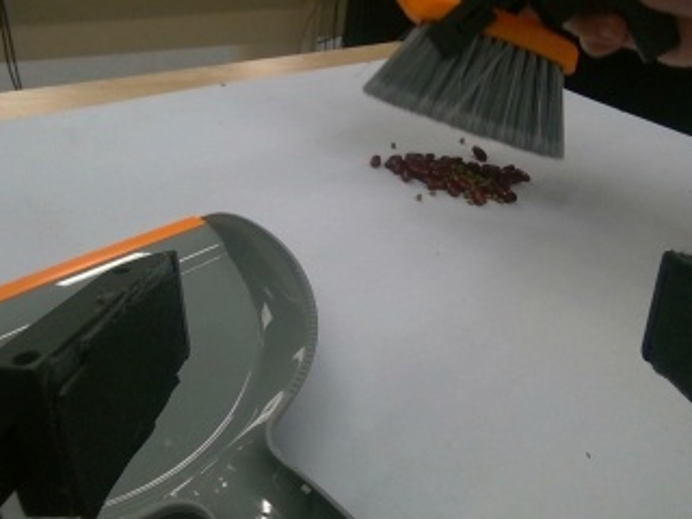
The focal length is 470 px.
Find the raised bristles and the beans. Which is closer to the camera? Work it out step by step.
Raised bristles: at (481, 87), depth ≈ 30.8 cm
Beans: at (455, 174), depth ≈ 36.6 cm
Comparison: 30.8 < 36.6
Closer to the camera: raised bristles
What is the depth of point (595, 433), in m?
0.20
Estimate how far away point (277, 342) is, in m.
0.20
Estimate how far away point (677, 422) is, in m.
0.21
